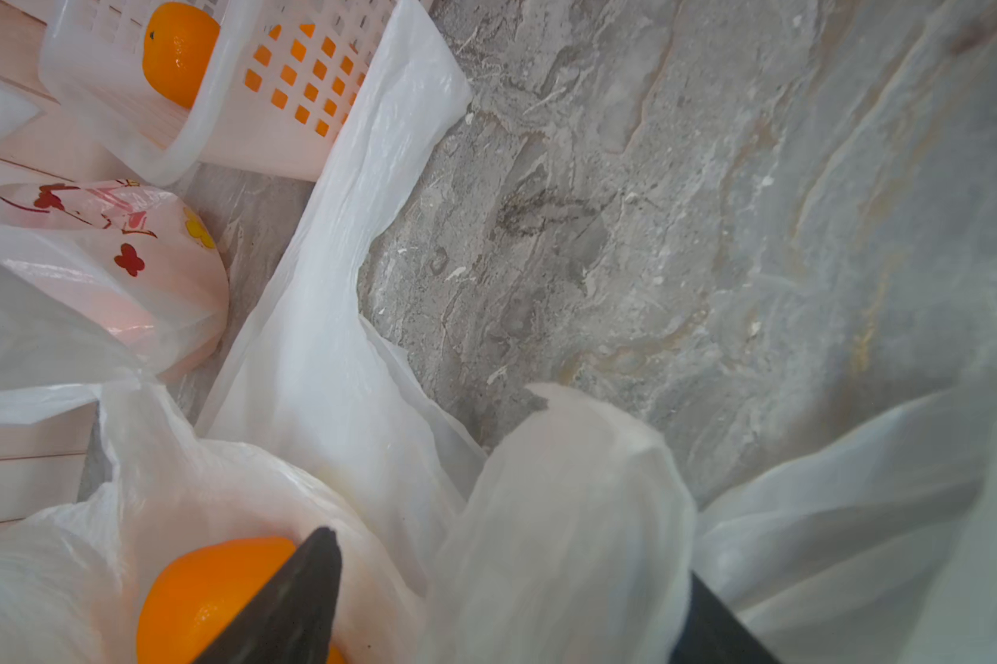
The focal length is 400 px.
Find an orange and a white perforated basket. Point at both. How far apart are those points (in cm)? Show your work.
Orange: at (180, 36), depth ≈ 31.3 cm
White perforated basket: at (300, 6), depth ≈ 16.6 cm
Gap in the image plane ≈ 18.0 cm
Depth gap = 31.3 − 16.6 = 14.7 cm
Straight-line distance = √(gap in the image plane² + depth gap²) = √(18.0² + 14.7²) = 23.2 cm
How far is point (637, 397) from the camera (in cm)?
15.5
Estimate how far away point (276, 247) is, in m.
0.289
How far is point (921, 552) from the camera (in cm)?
11.2
